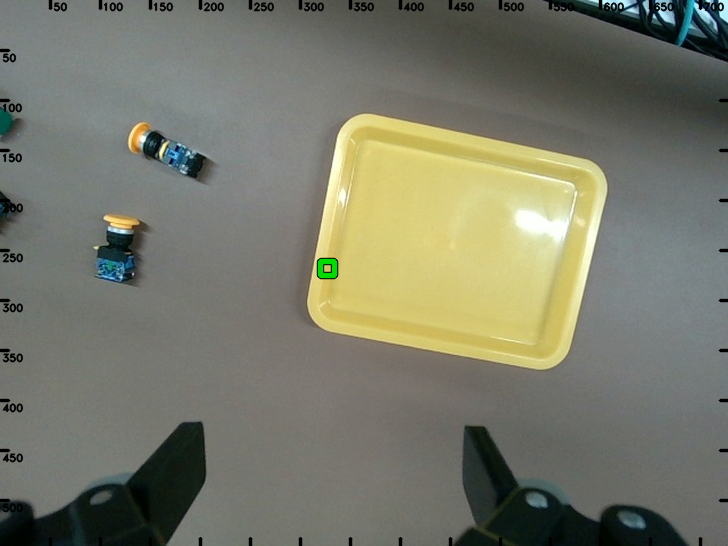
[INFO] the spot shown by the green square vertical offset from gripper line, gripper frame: up by 2.3 cm
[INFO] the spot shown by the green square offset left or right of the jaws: left by 3.3 cm
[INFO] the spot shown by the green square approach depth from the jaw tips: 38.1 cm
